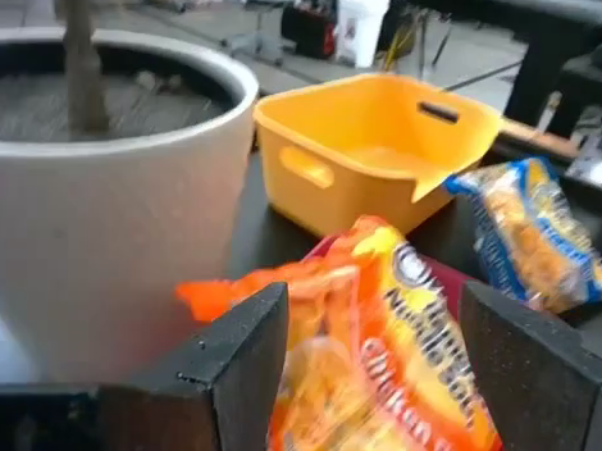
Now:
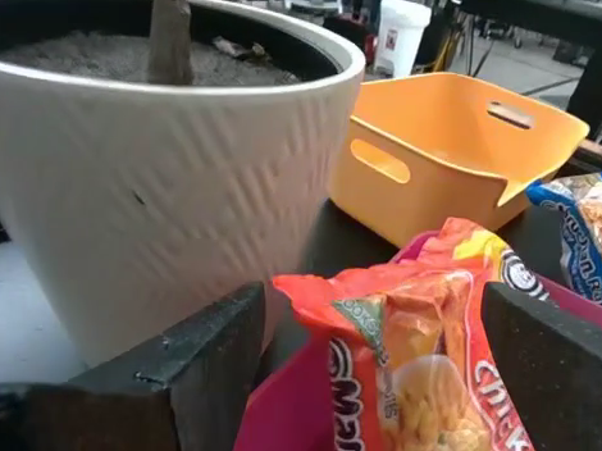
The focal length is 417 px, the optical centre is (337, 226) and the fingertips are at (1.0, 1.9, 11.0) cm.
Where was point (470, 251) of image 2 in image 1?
[365, 249]
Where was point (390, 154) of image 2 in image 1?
[316, 160]
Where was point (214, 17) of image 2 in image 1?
[131, 54]
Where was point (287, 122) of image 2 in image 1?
[181, 164]
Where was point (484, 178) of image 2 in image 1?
[396, 181]
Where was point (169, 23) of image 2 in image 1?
[81, 77]
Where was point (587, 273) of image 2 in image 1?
[494, 255]
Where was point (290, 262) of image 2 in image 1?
[209, 267]
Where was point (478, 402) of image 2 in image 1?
[363, 373]
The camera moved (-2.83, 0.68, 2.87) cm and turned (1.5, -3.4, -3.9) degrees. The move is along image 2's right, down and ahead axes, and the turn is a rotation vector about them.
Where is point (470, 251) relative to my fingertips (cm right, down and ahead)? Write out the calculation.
Same point in image 1: (365, 249)
Lens distortion: small
Without the rotation = (365, 249) rotated by (-1.5, 3.4, 3.9) degrees = (388, 263)
Disparity in x = 388 - 470 = -82 px
Pixels from centre = 388 - 337 = 51 px
Depth = (focal length * move right - pixels from centre * move ahead) / disparity = (417 * (-2.83) - 51 * 2.87) / (-82) = (-1180.11 - 146.37) / (-82) = -1326.48 / (-82) = 16.2 cm
Right of the camera = (x - centre x) * depth / focal length = (470 - 337) * 16.2 / 417 = 5.2 cm
Down from the camera = (y - centre y) * depth / focal length = (251 - 226) * 16.2 / 417 = 1.0 cm
Offset = (right, down, depth) - fingertips = (5.2, 1.0, 16.2) - (1.0, 1.9, 11.0) = (4.2, -0.9, 5.2) cm
Would the fingertips close on that exact spot? no
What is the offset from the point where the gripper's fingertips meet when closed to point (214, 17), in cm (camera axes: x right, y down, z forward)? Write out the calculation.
Same point in image 1: (131, 54)
Lens distortion: small
Without the rotation = (131, 54) rotated by (-1.5, 3.4, 3.9) degrees = (174, 59)
Disparity in y = 59 - 17 = 42 px
Pixels from centre = 59 - 226 = -167 px
Depth = (focal length * move down - pixels from centre * move ahead) / disparity = (417 * 0.68 - (-167) * 2.87) / 42 = (283.56 - (-479.29)) / 42 = 762.85 / 42 = 18.2 cm
Right of the camera = (x - centre x) * depth / focal length = (214 - 337) * 18.2 / 417 = -5.4 cm
Down from the camera = (y - centre y) * depth / focal length = (17 - 226) * 18.2 / 417 = -9.1 cm
Offset = (right, down, depth) - fingertips = (-5.4, -9.1, 18.2) - (1.0, 1.9, 11.0) = (-6.4, -11.0, 7.2) cm
Would the fingertips close on that exact spot? no
